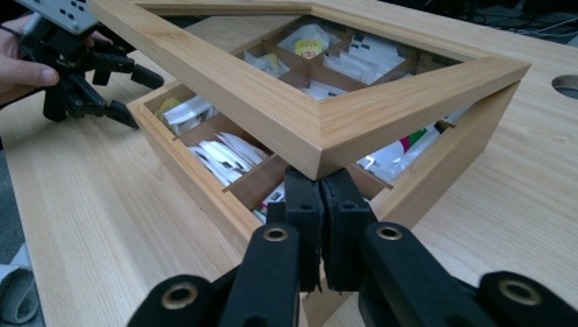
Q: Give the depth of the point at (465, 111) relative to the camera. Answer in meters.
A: 0.202
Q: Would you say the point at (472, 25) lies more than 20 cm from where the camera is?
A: Yes
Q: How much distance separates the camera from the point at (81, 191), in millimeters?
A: 299
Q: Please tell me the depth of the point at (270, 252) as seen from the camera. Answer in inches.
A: 2.5
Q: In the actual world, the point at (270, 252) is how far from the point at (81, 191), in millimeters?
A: 314
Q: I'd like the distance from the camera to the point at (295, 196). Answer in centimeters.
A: 8.2
